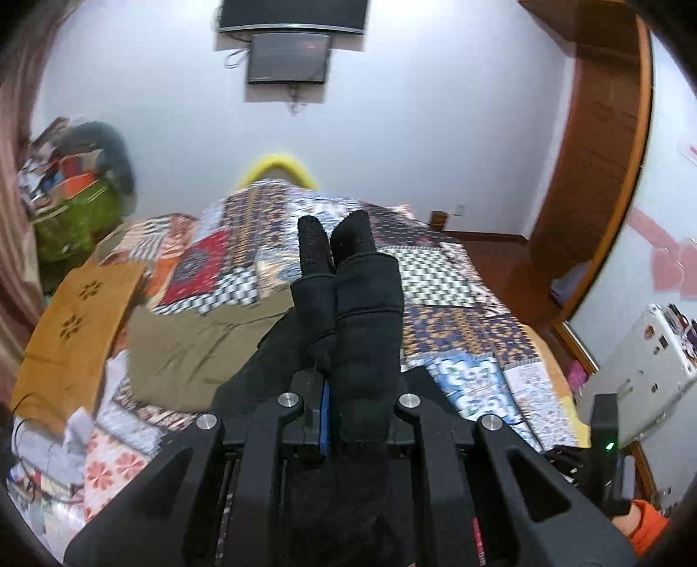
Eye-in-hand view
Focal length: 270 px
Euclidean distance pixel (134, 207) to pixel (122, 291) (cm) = 114
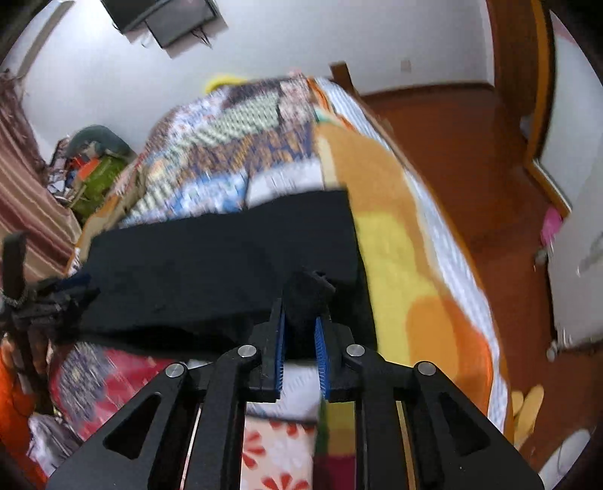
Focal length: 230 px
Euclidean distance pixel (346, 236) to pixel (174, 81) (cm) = 164
